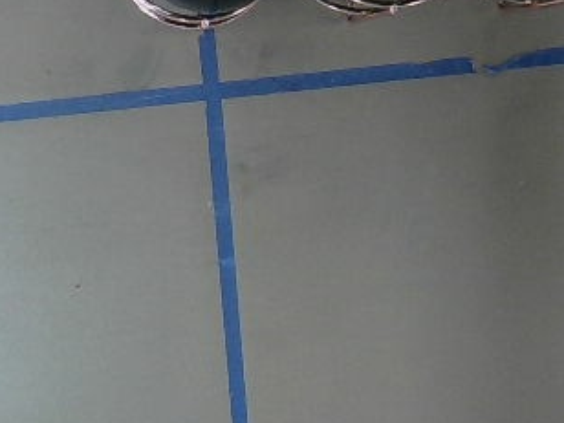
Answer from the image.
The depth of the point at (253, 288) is 21 in.
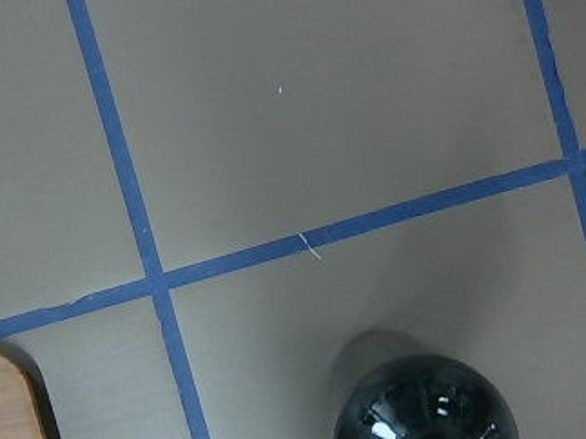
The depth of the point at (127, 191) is 19 in.
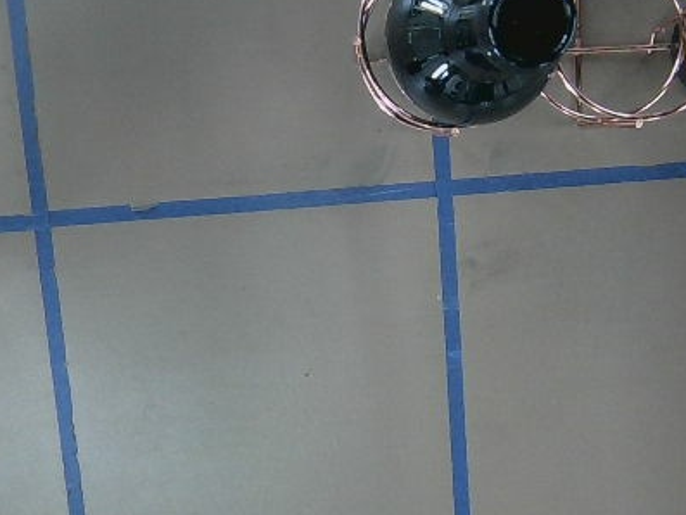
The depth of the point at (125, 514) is 20 in.
